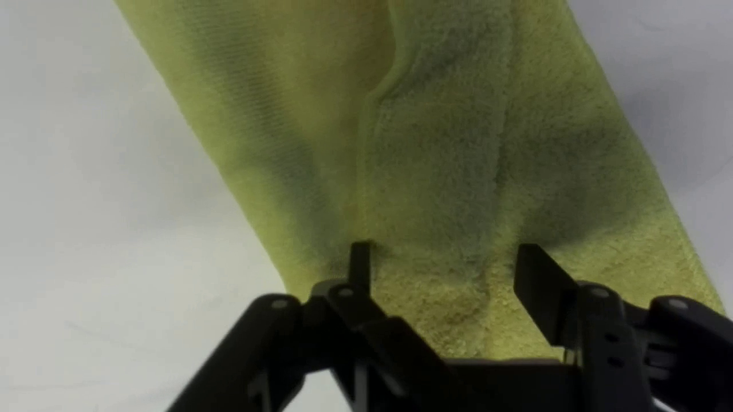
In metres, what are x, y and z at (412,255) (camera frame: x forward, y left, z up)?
(0.163, -0.017, -0.018)

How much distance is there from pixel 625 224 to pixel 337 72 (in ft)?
0.404

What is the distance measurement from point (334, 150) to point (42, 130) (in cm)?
12.1

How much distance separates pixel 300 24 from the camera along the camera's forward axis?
14.6 centimetres

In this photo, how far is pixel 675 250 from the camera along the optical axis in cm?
16.4

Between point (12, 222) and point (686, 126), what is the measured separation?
28.0 centimetres

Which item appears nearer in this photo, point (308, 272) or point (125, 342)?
point (308, 272)

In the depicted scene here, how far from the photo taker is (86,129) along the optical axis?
0.558 ft

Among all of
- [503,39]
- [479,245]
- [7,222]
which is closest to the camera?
[503,39]

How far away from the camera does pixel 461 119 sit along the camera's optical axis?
0.489 ft

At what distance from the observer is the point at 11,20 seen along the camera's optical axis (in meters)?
0.159

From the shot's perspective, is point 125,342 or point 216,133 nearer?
point 216,133

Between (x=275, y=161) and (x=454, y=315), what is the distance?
93 millimetres

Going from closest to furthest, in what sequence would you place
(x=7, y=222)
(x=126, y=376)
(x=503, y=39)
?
1. (x=503, y=39)
2. (x=7, y=222)
3. (x=126, y=376)

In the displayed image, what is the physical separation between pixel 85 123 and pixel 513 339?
19.6 centimetres

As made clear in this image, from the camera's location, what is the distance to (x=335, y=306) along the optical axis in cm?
11.6

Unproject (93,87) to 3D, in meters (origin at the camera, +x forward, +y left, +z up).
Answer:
(0.165, 0.108, 0.048)

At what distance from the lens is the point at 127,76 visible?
6.41 inches

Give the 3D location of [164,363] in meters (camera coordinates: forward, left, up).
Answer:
(0.206, 0.100, -0.076)

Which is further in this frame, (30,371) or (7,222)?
(30,371)

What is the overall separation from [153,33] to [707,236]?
224mm

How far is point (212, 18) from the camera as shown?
0.464 ft

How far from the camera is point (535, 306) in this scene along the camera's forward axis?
0.150 m
